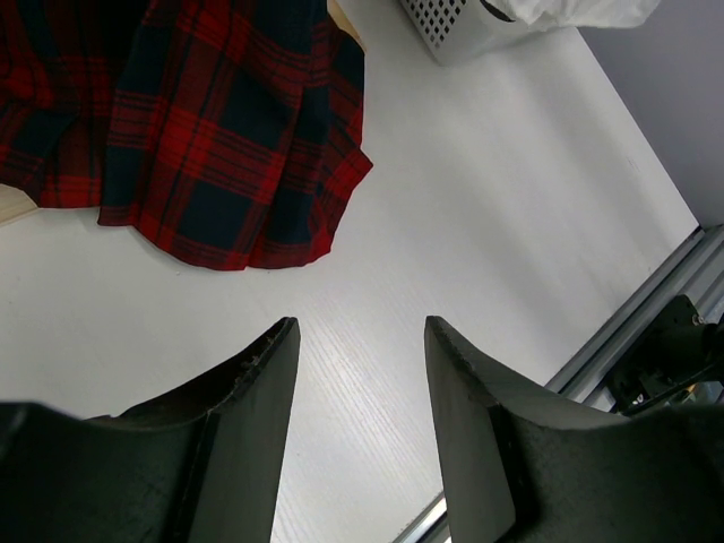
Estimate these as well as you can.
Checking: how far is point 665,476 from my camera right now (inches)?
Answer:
approx. 1.5 in
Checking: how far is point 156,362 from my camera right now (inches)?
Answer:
approx. 12.1 in
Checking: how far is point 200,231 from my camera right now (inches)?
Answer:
approx. 12.1 in
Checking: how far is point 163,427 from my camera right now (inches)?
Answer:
approx. 2.3 in
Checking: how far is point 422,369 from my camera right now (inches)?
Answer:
approx. 15.6 in
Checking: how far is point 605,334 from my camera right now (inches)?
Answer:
approx. 20.0 in
